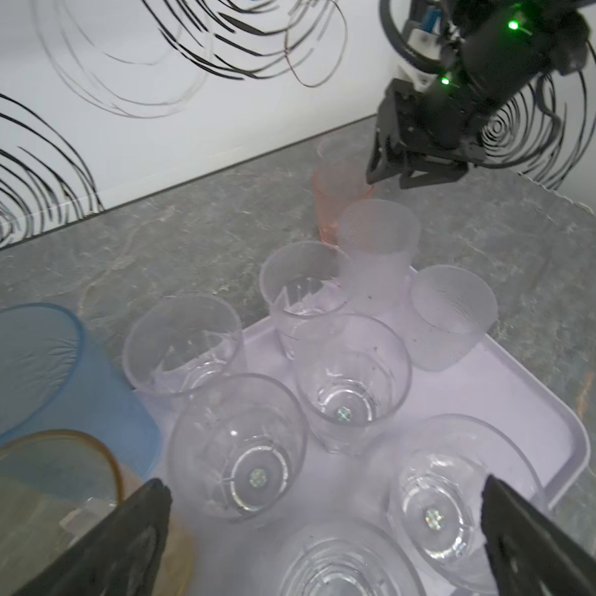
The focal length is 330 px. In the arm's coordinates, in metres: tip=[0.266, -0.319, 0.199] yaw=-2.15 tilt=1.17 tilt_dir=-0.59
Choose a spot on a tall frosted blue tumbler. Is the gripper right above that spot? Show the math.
Tall frosted blue tumbler: at (19, 377)
Spot straight below the gripper: (320, 558)
Gap right in the picture ≈ -0.190 m
Gap up in the picture ≈ 0.079 m
Picture right, in the arm's axes = (cos(yaw), sin(yaw)) = (cos(-2.15), sin(-2.15)) = (-0.547, -0.837)
Picture up, in the arm's axes = (-sin(yaw), cos(yaw)) = (0.837, -0.547)
Move = gap right × picture right + gap up × picture up = -0.190 × (-0.547, -0.837) + 0.079 × (0.837, -0.547) = (0.170, 0.116) m
Target = tip + move = (0.266, -0.319) + (0.170, 0.116) = (0.436, -0.203) m
Length of the move = √(0.170² + 0.116²) = 0.206 m
Lined up (within 0.02 m)? 0.206 ≥ 0.02, so no
